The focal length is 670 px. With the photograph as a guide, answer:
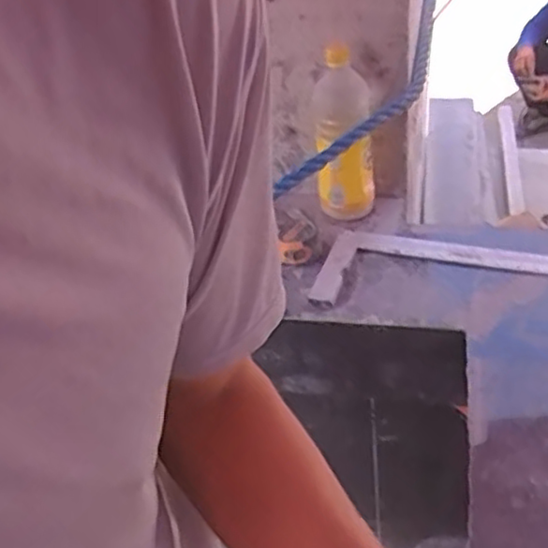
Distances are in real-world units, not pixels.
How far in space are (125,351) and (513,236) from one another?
0.914 metres

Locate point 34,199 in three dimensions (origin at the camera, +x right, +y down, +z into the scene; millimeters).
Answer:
(-66, -21, 188)

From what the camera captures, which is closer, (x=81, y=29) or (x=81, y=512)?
(x=81, y=29)

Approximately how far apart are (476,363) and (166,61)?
666 mm

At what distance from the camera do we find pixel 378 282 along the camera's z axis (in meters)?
0.931

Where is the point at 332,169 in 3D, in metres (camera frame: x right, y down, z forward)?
(0.087, -0.157, 0.997)

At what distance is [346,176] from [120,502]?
0.804m

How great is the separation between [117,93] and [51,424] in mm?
106

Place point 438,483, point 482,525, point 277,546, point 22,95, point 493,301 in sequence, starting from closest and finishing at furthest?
1. point 22,95
2. point 277,546
3. point 482,525
4. point 493,301
5. point 438,483

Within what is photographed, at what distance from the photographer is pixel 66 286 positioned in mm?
202

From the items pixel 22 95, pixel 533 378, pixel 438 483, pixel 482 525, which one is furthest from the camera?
pixel 438 483

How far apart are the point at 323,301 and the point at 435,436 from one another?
318 millimetres

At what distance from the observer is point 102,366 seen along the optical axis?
8.77 inches

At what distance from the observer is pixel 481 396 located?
2.444 ft

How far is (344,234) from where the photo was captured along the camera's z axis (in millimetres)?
1011

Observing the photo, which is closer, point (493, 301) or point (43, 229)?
point (43, 229)

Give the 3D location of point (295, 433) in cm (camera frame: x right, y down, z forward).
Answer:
(1.3, 9.6, 40.0)

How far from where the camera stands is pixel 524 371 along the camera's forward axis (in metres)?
0.771

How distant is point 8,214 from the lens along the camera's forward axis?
184 millimetres

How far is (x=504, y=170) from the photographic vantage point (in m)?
1.942

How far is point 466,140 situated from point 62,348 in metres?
2.127

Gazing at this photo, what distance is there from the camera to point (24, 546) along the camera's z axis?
0.235 meters

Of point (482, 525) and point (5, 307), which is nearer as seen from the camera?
point (5, 307)
